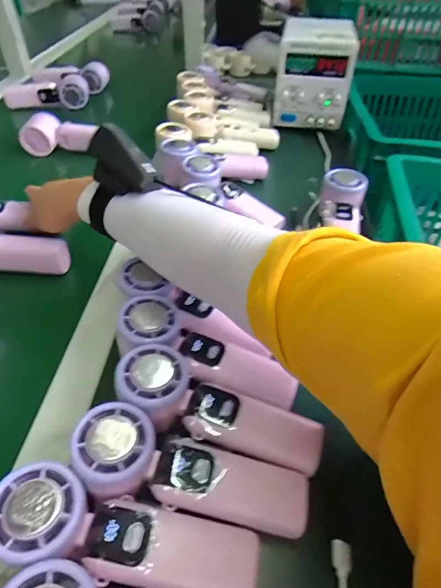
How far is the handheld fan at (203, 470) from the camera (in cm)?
27.4
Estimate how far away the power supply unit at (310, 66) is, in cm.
75.4
